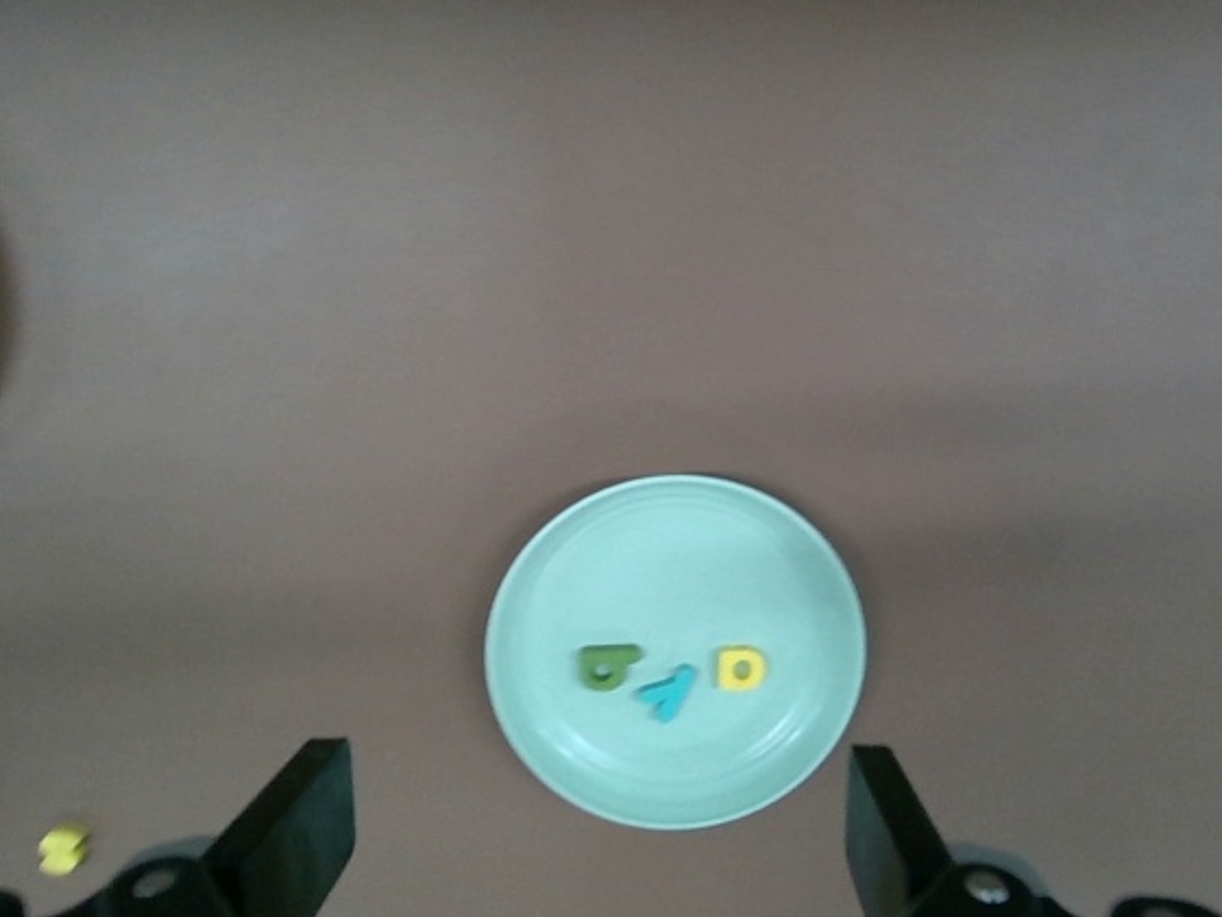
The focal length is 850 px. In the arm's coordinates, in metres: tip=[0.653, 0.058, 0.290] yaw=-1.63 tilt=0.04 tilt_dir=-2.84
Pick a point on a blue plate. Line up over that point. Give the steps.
Blue plate: pixel (674, 650)
Going straight down, the gripper lands at: (630, 492)
Gap right in the image ≈ 0.022 m
Gap up in the image ≈ -0.091 m
Image right, in the arm's axes = (cos(yaw), sin(yaw)) = (cos(-1.63), sin(-1.63)) = (-0.059, -0.998)
Image up, in the arm's axes = (-sin(yaw), cos(yaw)) = (0.998, -0.059)
Move = gap right × image right + gap up × image up = 0.022 × (-0.059, -0.998) + (-0.091) × (0.998, -0.059) = (-0.092, -0.017) m
New position = tip + move = (0.653, 0.058) + (-0.092, -0.017) = (0.561, 0.041) m
Length of the move = √((-0.092)² + (-0.017)²) = 0.094 m
Lined up to begin with (within 0.02 m)? 0.094 ≥ 0.02, so no
